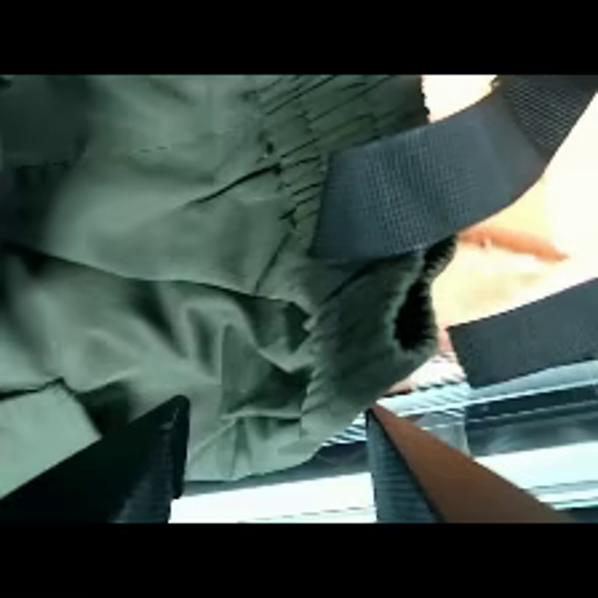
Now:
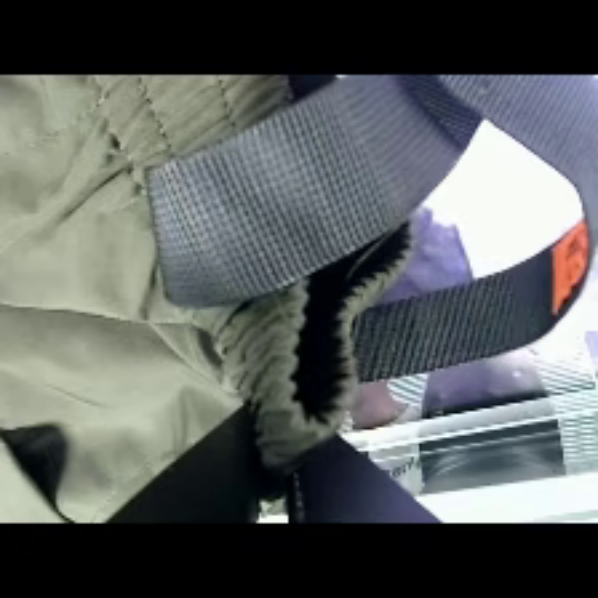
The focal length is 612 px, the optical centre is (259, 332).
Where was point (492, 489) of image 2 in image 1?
[582, 450]
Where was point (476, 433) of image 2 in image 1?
[573, 390]
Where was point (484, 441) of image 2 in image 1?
[580, 399]
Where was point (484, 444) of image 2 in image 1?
[580, 401]
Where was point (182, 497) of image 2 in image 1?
on the gripper
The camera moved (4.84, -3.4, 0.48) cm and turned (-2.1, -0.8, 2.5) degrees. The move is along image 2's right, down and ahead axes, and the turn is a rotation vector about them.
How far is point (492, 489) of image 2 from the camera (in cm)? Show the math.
Match in image 1: (582, 450)
Lens distortion: small
Without the rotation = (582, 450) rotated by (2.1, 0.8, -2.5) degrees = (595, 413)
Parallax in x = 595 - 492 = 103 px
Pixels from centre = 595 - 259 = 336 px
Depth = (focal length × move right - pixels from centre × move ahead) / parallax = (612 × 4.84 - 336 × 0.48) / 103 = (2962.08 - 161.28) / 103 = 2800.8 / 103 = 27.2 cm
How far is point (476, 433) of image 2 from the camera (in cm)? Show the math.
Match in image 1: (573, 390)
Lens distortion: small
Without the rotation = (573, 390) rotated by (2.1, 0.8, -2.5) degrees = (585, 354)
Parallax in x = 585 - 476 = 109 px
Pixels from centre = 585 - 259 = 326 px
Depth = (focal length × move right - pixels from centre × move ahead) / parallax = (612 × 4.84 - 326 × 0.48) / 109 = (2962.08 - 156.48) / 109 = 2805.6 / 109 = 25.7 cm
